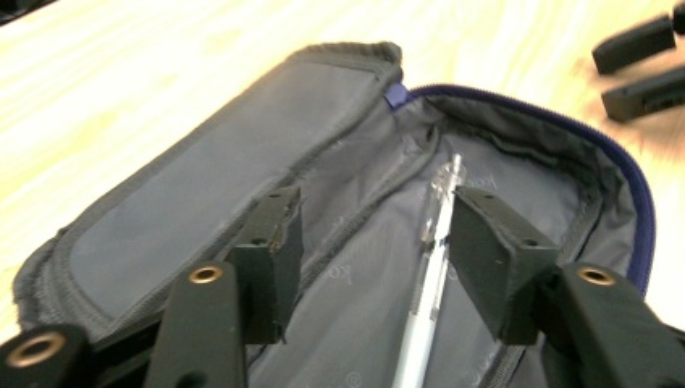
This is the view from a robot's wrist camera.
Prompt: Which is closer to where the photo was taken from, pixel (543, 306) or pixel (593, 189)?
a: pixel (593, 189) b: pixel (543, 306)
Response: b

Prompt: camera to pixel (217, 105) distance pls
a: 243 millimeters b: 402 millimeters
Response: a

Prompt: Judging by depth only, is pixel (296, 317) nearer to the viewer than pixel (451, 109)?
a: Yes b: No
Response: a

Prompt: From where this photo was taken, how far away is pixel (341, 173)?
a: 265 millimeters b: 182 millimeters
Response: b

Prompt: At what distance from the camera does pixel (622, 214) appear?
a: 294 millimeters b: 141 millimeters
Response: b

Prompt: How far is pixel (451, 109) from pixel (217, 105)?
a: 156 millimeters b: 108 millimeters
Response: a

